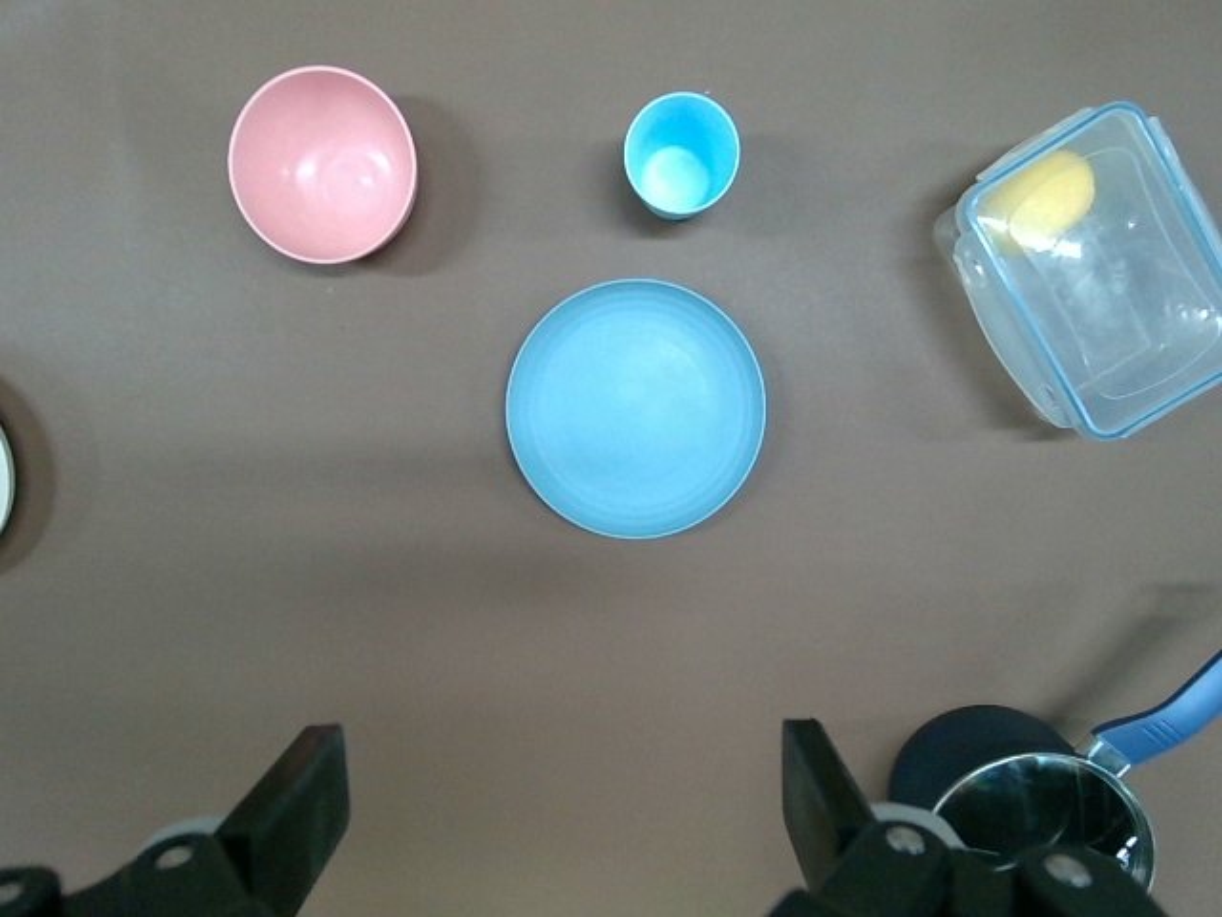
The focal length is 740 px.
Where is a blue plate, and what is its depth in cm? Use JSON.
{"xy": [636, 407], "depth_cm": 58.9}
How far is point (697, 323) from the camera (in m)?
0.575
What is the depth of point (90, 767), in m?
0.640
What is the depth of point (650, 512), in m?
0.592
